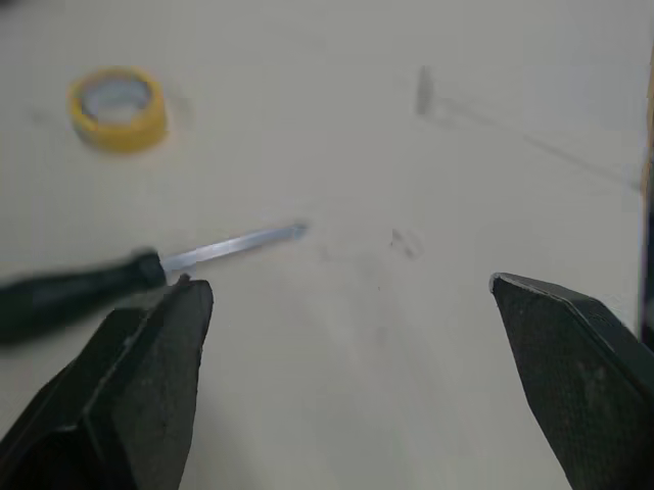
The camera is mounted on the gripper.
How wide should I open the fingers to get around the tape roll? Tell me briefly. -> Edge to edge, the tape roll spans 4.7 cm.
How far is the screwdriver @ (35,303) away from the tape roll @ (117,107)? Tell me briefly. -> The segment joining the screwdriver @ (35,303) and the tape roll @ (117,107) has a length of 12.3 cm.
